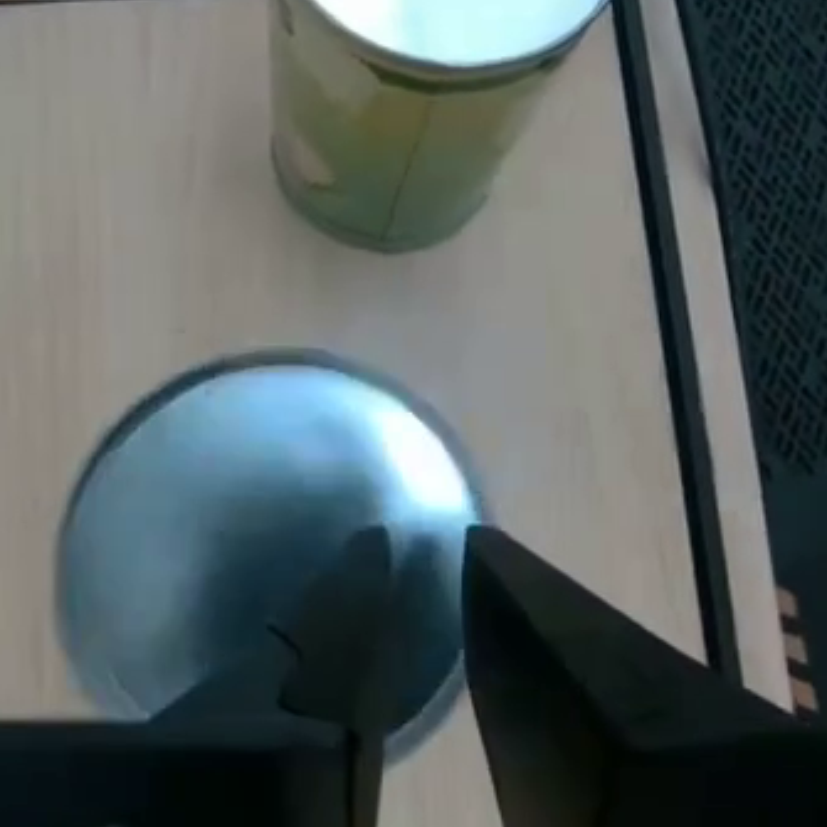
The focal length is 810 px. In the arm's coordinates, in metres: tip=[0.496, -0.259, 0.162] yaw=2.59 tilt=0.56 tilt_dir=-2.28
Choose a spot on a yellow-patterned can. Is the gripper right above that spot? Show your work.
Yellow-patterned can: pixel (418, 60)
Going straight down, the gripper lands at: (340, 580)
Offset right in the picture ≈ 0.001 m
Offset up in the picture ≈ 0.085 m
Picture right, in the arm's axes = (cos(yaw), sin(yaw)) = (cos(2.59), sin(2.59)) = (-0.852, 0.524)
Picture up, in the arm's axes = (-sin(yaw), cos(yaw)) = (-0.524, -0.852)
Move = offset right × picture right + offset up × picture up = 0.001 × (-0.852, 0.524) + 0.085 × (-0.524, -0.852) = (-0.045, -0.072) m
Target = tip + move = (0.496, -0.259) + (-0.045, -0.072) = (0.451, -0.331) m
Length of the move = √((-0.045)² + (-0.072)²) = 0.085 m
Lined up (within 0.02 m)? 0.085 ≥ 0.02, so no
